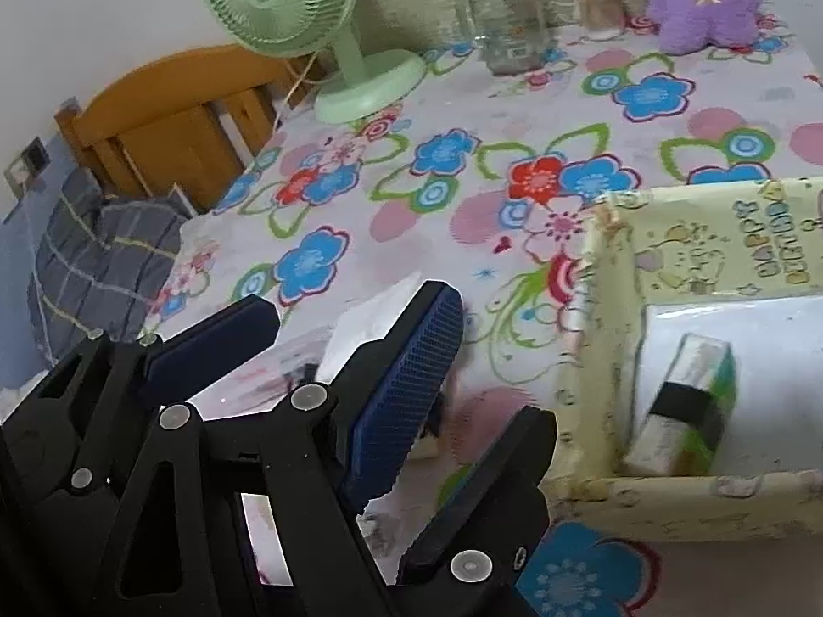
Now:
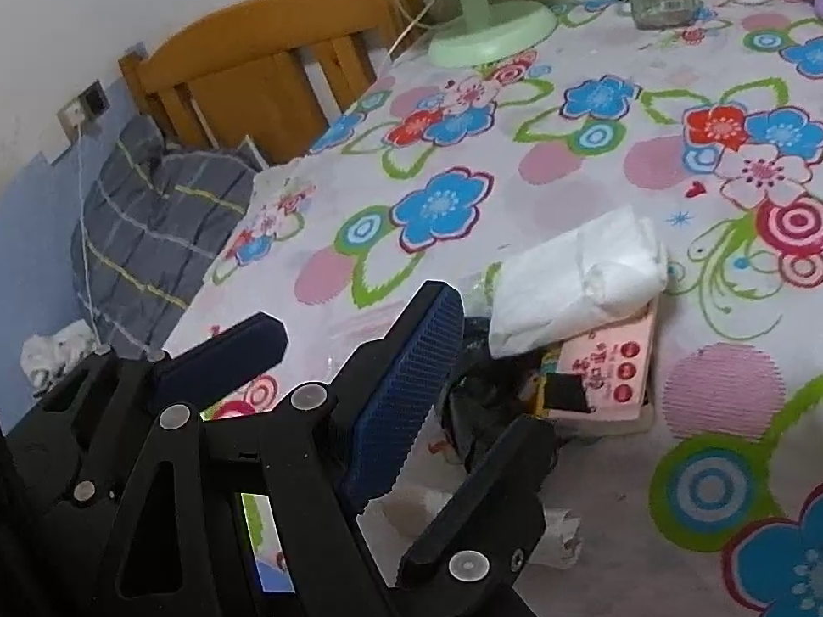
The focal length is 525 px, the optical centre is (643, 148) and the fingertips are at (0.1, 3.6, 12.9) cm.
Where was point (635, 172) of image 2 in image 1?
[458, 229]
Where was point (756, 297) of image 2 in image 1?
[534, 346]
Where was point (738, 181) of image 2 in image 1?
[540, 235]
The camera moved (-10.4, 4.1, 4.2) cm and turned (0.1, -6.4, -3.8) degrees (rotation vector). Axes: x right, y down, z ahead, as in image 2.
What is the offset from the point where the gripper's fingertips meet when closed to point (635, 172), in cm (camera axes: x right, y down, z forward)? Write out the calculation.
Same point in image 1: (458, 229)
Lens distortion: too large to triangulate
Depth by eye ~ 37.9 cm
Right of the camera = (x - centre x) * depth / focal length = (635 - 643) * 37.9 / 525 = -0.6 cm
Down from the camera = (y - centre y) * depth / focal length = (172 - 148) * 37.9 / 525 = 1.7 cm
From the fingertips = (right, down, depth) - fingertips = (-0.6, 1.7, 37.9) - (0.1, 3.6, 12.9) = (-0.7, -1.9, 25.0) cm
Between the fingers? no
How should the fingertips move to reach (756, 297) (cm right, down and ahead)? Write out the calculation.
Same point in image 1: (534, 346)
Lens distortion: too large to triangulate
Depth by eye ~ 27.3 cm
Right of the camera ~ 6.1 cm
Down from the camera ~ 8.1 cm
From the fingertips = (right, down, depth) - fingertips = (6.1, 8.1, 27.3) - (0.1, 3.6, 12.9) = (6.0, 4.5, 14.4) cm
Between the fingers? no
